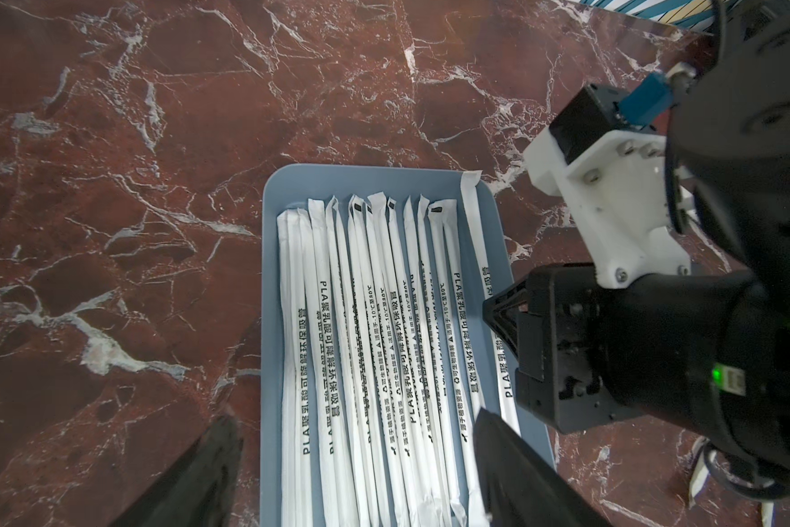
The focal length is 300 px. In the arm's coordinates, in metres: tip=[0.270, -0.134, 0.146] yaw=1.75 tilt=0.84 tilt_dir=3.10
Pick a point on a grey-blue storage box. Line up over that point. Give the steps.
Grey-blue storage box: at (299, 182)
Where the gripper would land: (313, 397)
Gap right in the picture ~ -0.021 m
Gap up in the picture ~ 0.144 m
Picture right, in the arm's axes = (cos(yaw), sin(yaw)) = (cos(1.75), sin(1.75)) = (-0.178, 0.984)
Picture up, in the arm's axes = (-sin(yaw), cos(yaw)) = (-0.984, -0.178)
Move = gap right * picture right + gap up * picture up = -0.021 * (-0.178, 0.984) + 0.144 * (-0.984, -0.178) = (-0.138, -0.046) m
Target = tip + move = (0.270, -0.134) + (-0.138, -0.046) = (0.132, -0.180) m
Length of the move = sqrt((-0.138)**2 + (-0.046)**2) = 0.145 m
Lined up before the move (within 0.02 m)? 0.145 >= 0.02, so no
